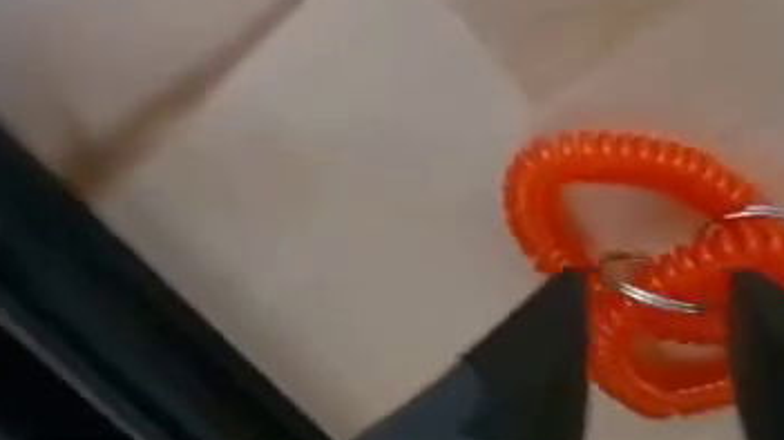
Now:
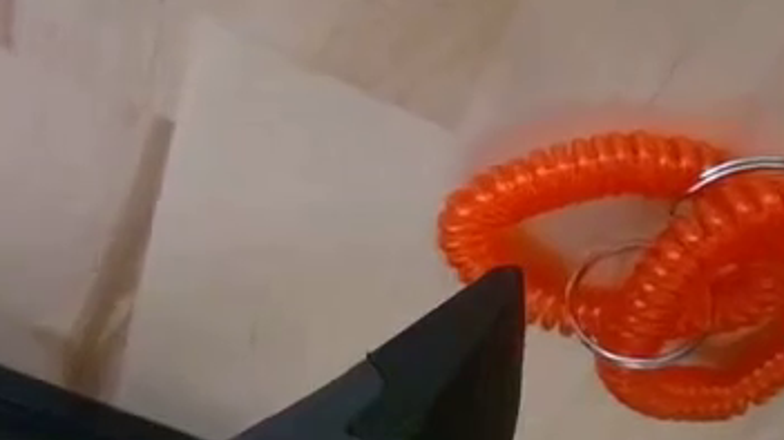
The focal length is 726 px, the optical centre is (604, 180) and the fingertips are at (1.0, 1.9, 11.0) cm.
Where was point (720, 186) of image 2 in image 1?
[743, 221]
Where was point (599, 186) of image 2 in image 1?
[649, 179]
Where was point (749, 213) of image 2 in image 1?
[756, 249]
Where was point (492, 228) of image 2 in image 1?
[544, 184]
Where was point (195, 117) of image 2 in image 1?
[326, 2]
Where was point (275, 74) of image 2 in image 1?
[418, 0]
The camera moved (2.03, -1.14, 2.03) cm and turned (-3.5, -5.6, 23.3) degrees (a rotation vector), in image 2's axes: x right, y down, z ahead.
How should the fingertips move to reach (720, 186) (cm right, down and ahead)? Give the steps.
Match in image 1: (743, 221)
Lens distortion: small
With the camera's turn undone = (743, 221) rotated by (3.5, 5.6, -23.3) degrees = (812, 104)
Parallax in x = 812 − 720 = 92 px
Pixels from centre = 812 − 604 = 208 px
Depth = (focal length × move right − pixels from centre × move ahead) / parallax = (726 × 2.03 − 208 × 2.03) / 92 = (1473.78 − 422.24) / 92 = 1051.54 / 92 = 11.4 cm
Right of the camera = (x − centre x) × depth / focal length = (720 − 604) × 11.4 / 726 = 1.8 cm
Down from the camera = (y − centre y) × depth / focal length = (186 − 180) × 11.4 / 726 = 0.1 cm
Offset = (right, down, depth) − fingertips = (1.8, 0.1, 11.4) − (1.0, 1.9, 11.0) = (0.8, -1.8, 0.4) cm
Between the fingers? maybe
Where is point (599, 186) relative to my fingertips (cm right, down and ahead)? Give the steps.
Match in image 1: (649, 179)
Lens distortion: small
With the camera's turn undone = (649, 179) rotated by (3.5, 5.6, -23.3) degrees = (706, 103)
Parallax in x = 706 − 599 = 107 px
Pixels from centre = 706 − 604 = 102 px
Depth = (focal length × move right − pixels from centre × move ahead) / parallax = (726 × 2.03 − 102 × 2.03) / 107 = (1473.78 − 207.06) / 107 = 1266.72 / 107 = 11.8 cm
Right of the camera = (x − centre x) × depth / focal length = (599 − 604) × 11.8 / 726 = -0.1 cm
Down from the camera = (y − centre y) × depth / focal length = (186 − 180) × 11.8 / 726 = 0.1 cm
Offset = (right, down, depth) − fingertips = (-0.1, 0.1, 11.8) − (1.0, 1.9, 11.0) = (-1.1, -1.8, 0.8) cm
Between the fingers? maybe
